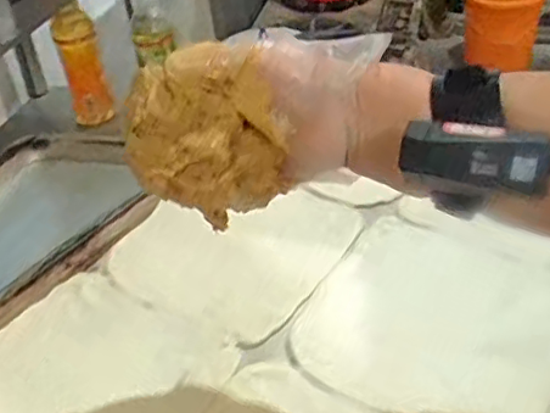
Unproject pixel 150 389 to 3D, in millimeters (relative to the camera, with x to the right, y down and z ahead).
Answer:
(-88, 128, 482)

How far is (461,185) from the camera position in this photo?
33.3cm

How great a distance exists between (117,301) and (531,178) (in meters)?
0.350

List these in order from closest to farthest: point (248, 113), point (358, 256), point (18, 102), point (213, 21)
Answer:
1. point (248, 113)
2. point (358, 256)
3. point (18, 102)
4. point (213, 21)

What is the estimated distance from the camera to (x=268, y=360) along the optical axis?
48.8cm

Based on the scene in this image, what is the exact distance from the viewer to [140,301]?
0.551 meters

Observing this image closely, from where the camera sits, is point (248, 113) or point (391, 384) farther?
point (391, 384)

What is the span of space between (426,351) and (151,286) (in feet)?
0.739

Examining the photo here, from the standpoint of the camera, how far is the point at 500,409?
1.469 feet

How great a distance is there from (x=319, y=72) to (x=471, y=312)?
242mm

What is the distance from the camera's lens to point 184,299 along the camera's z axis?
549 mm

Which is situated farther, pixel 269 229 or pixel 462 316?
pixel 269 229

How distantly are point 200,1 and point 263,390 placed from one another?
1792mm

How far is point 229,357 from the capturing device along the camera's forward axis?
49.5 centimetres

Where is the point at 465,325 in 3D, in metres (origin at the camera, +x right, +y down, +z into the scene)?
(0.141, 0.088, 0.510)

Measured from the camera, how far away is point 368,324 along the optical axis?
0.517 metres

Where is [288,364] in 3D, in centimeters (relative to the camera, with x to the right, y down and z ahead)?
(1.0, 11.1, 48.3)

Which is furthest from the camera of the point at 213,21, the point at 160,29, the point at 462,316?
the point at 213,21

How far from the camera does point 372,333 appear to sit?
1.674ft

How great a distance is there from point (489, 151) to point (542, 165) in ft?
0.081

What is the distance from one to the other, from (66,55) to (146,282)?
2.051ft

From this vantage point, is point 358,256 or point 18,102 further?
point 18,102

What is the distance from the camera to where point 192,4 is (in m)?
2.048
